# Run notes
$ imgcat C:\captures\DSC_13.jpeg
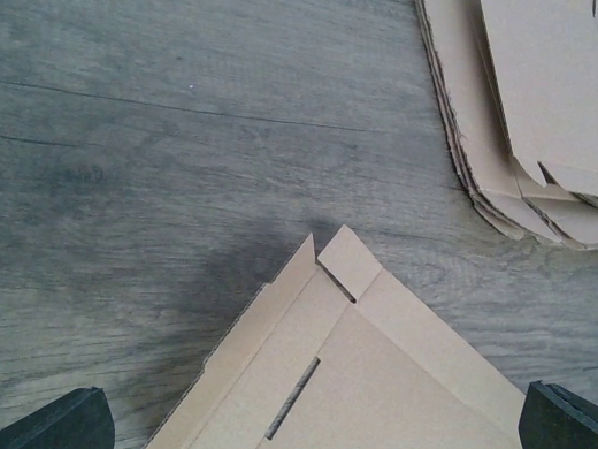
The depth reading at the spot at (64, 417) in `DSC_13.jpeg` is 78mm.
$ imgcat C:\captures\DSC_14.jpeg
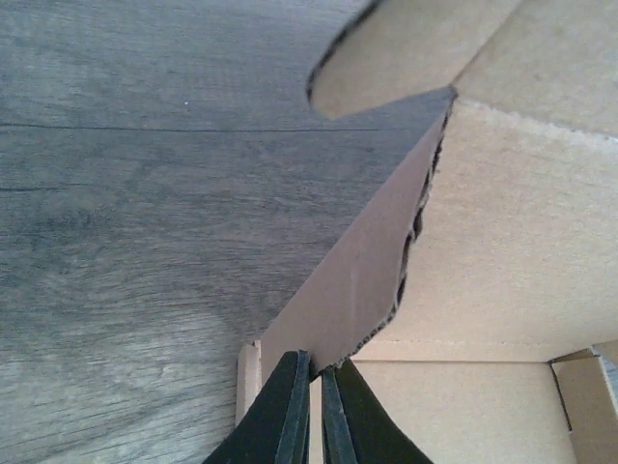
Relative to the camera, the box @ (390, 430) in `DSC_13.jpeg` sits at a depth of 249mm.
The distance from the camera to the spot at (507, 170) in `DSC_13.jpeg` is 360mm.
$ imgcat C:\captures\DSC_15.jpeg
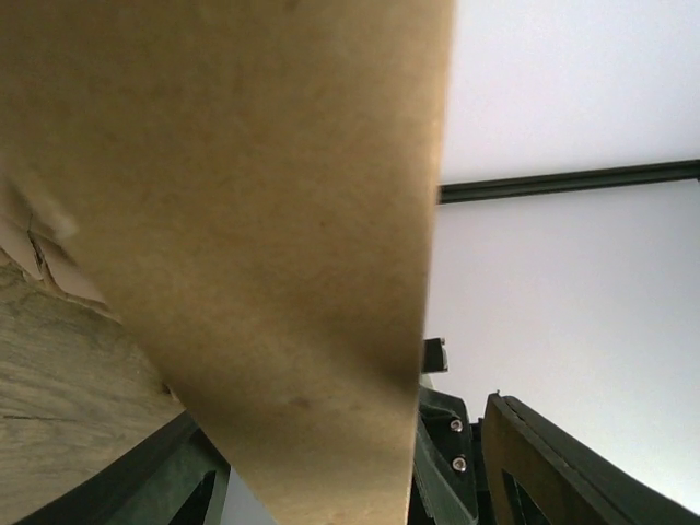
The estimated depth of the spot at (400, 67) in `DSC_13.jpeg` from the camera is 367mm.
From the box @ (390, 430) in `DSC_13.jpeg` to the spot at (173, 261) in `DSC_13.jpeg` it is 153mm.
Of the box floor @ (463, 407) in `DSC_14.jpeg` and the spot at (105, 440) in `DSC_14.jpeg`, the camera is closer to the spot at (105, 440) in `DSC_14.jpeg`.
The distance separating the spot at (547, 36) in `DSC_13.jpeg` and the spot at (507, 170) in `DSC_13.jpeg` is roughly 160mm.
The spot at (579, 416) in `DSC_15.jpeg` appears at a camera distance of 700mm.
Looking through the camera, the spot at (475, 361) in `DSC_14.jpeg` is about 218mm away.
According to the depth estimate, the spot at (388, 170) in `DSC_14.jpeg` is 243mm from the camera.
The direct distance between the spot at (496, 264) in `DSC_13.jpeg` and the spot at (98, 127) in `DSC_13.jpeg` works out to 281mm.
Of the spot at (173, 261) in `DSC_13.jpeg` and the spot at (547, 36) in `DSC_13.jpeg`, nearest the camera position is the spot at (173, 261) in `DSC_13.jpeg`.
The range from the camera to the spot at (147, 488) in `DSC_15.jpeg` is 59mm.
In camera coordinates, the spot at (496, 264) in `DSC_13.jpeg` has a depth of 331mm.
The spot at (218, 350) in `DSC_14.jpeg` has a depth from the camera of 180mm.
